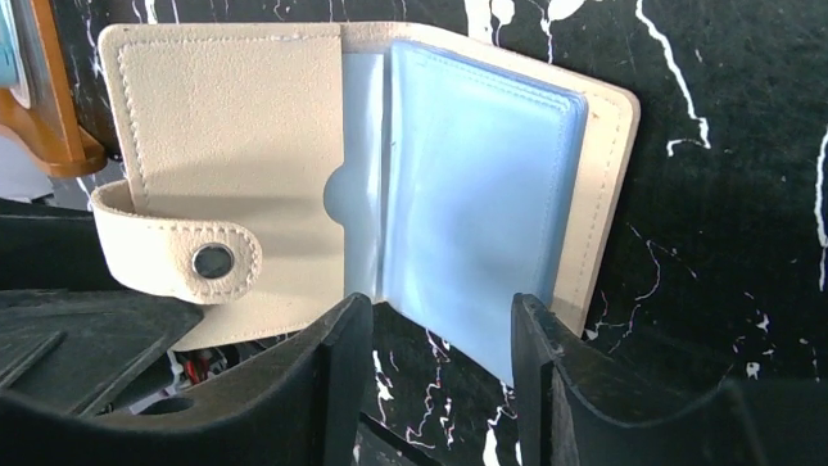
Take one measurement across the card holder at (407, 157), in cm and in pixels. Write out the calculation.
True span ≈ 12.6 cm
Edges: (127, 169), (610, 218)
Span in the image = sqrt((610 - 127)^2 + (218 - 169)^2) = 485 px
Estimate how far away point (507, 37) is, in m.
0.149
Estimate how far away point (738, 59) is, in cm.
11.4
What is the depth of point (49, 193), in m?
0.614
